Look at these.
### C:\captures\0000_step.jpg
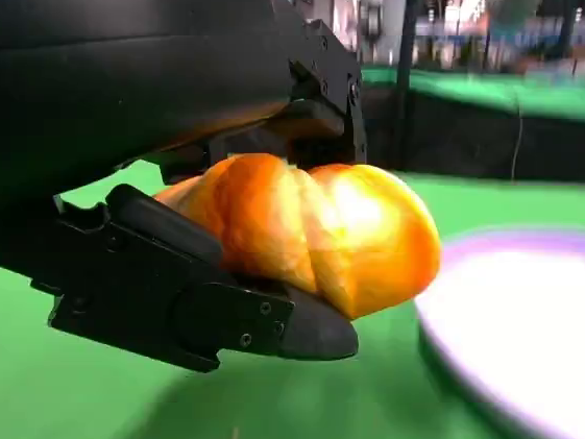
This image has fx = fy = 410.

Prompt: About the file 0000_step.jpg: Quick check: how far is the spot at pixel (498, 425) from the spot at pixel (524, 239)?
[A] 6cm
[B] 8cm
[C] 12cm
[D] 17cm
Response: D

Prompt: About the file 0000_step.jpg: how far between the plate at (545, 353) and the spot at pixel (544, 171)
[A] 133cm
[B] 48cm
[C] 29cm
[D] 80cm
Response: D

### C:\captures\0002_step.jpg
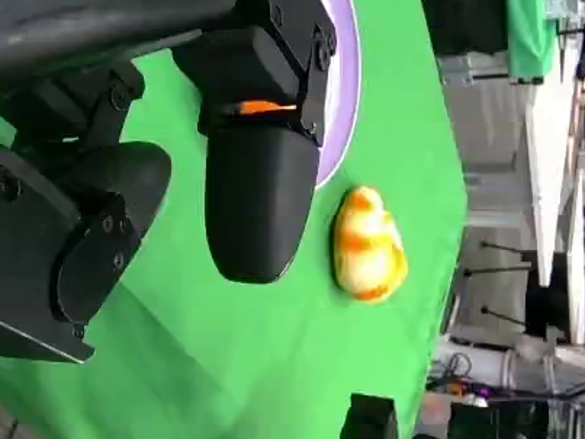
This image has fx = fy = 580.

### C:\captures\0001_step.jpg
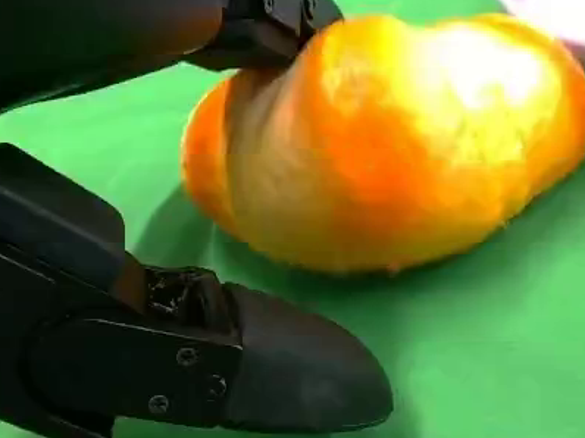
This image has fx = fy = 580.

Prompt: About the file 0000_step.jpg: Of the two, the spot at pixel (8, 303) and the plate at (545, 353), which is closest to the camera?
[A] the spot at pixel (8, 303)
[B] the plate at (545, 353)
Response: B

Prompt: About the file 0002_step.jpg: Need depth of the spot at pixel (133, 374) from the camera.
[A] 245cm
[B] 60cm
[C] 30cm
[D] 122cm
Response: C

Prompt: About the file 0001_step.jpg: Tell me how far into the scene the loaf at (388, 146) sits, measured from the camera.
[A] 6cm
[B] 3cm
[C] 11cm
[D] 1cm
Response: C

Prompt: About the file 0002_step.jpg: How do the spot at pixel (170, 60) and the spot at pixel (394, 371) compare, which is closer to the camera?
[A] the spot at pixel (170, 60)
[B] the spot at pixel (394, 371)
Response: A

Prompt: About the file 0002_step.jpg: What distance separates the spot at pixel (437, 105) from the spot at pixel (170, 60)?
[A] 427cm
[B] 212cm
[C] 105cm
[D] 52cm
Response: D

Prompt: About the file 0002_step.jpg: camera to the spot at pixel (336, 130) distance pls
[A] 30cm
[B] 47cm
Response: B

